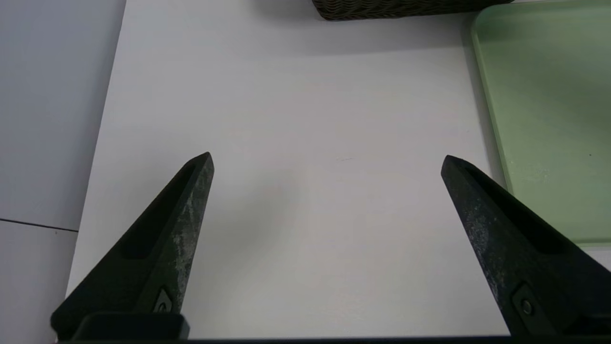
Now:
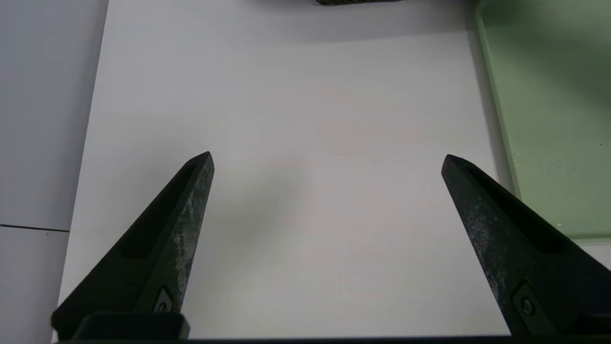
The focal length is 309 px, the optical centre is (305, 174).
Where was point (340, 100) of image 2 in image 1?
[343, 109]
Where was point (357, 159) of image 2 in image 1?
[359, 165]
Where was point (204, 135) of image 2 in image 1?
[206, 139]
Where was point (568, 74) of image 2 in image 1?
[558, 88]
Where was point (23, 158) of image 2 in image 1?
[36, 158]
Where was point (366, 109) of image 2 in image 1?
[368, 118]
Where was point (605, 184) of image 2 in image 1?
[595, 192]
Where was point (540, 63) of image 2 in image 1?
[532, 78]
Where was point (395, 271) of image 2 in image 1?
[394, 273]
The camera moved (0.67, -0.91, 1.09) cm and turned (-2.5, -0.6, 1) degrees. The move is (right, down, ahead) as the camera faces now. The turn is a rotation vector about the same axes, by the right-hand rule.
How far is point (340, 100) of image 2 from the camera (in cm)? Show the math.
Same point in image 1: (343, 109)
Lens distortion: small
With the camera's turn undone = (343, 109) rotated by (2.5, 0.6, -1) degrees = (345, 94)
Disparity in y = 94 - 100 = -6 px, too small to triangulate
Estimated depth ≈ 31.7 cm
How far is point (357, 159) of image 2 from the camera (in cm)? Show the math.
Same point in image 1: (359, 165)
Lens distortion: small
With the camera's turn undone = (359, 165) rotated by (2.5, 0.6, -1) degrees = (362, 150)
Disparity in y = 150 - 159 = -9 px, too small to triangulate
Estimated depth ≈ 29.8 cm
